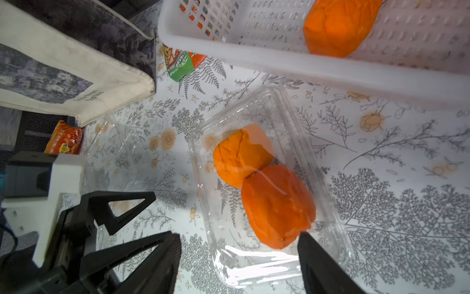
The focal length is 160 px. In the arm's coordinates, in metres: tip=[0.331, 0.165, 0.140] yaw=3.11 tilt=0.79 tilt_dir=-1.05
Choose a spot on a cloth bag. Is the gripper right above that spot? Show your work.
Cloth bag: at (59, 78)
Going straight down, the gripper lands at: (267, 222)
Offset right in the image ≈ -0.392 m
Offset up in the image ≈ 0.211 m
Image right, in the arm's axes = (cos(yaw), sin(yaw)) = (cos(3.11), sin(3.11)) = (-1.000, 0.032)
Image up, in the arm's axes = (-sin(yaw), cos(yaw)) = (-0.032, -1.000)
Move = offset right × image right + offset up × image up = -0.392 × (-1.000, 0.032) + 0.211 × (-0.032, -1.000) = (0.385, -0.224) m
Goal = tip + move = (0.331, 0.165) + (0.385, -0.224) = (0.716, -0.059) m
Distance to move = √(0.385² + (-0.224)²) = 0.445 m
Lined up (within 0.02 m)? 0.445 ≥ 0.02, so no
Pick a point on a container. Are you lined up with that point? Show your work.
Container: at (247, 262)
Going straight down, the gripper lands at: (267, 222)
Offset right in the image ≈ -0.055 m
Offset up in the image ≈ -0.068 m
Image right, in the arm's axes = (cos(yaw), sin(yaw)) = (cos(3.11), sin(3.11)) = (-1.000, 0.032)
Image up, in the arm's axes = (-sin(yaw), cos(yaw)) = (-0.032, -1.000)
Move = offset right × image right + offset up × image up = -0.055 × (-1.000, 0.032) + (-0.068) × (-0.032, -1.000) = (0.057, 0.066) m
Goal = tip + move = (0.331, 0.165) + (0.057, 0.066) = (0.388, 0.231) m
Distance to move = √(0.057² + 0.066²) = 0.087 m
Lined up (within 0.02 m)? 0.087 ≥ 0.02, so no
